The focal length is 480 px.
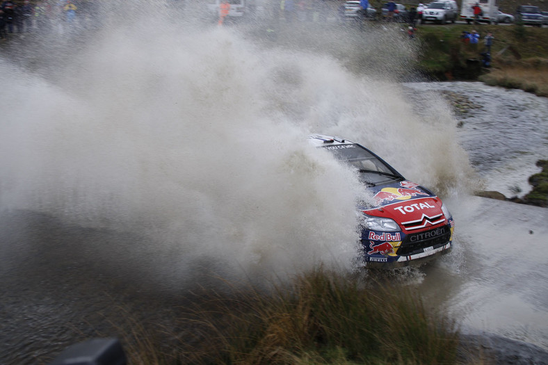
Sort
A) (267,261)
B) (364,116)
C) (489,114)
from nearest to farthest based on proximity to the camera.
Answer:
1. (267,261)
2. (364,116)
3. (489,114)

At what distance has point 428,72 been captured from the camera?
24578 mm

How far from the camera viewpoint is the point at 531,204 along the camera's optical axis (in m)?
9.51

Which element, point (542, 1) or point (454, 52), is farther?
point (542, 1)

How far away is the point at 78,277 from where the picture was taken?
5.48m

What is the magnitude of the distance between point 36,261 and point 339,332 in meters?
4.05

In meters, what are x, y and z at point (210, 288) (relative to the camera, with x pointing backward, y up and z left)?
(-5.21, -1.15, 0.69)

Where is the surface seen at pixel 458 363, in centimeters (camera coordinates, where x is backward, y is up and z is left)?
(-355, -133, -136)

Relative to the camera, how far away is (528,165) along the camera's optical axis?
1260 centimetres

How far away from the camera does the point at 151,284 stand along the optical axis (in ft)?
17.5

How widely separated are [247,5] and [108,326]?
11051 mm

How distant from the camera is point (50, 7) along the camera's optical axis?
1469 cm

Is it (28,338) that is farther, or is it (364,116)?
(364,116)

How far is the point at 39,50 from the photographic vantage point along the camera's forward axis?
1364cm

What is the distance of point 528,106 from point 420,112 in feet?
31.2

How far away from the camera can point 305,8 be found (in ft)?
58.9

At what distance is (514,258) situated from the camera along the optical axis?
6.61 meters

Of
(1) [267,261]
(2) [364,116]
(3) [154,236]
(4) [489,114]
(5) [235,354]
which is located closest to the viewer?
(5) [235,354]

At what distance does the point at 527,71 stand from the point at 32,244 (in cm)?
2744

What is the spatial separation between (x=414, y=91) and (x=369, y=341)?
664 inches

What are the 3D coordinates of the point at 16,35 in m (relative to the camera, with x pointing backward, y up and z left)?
(-18.77, 5.73, 10.01)

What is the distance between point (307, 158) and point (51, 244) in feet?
11.8
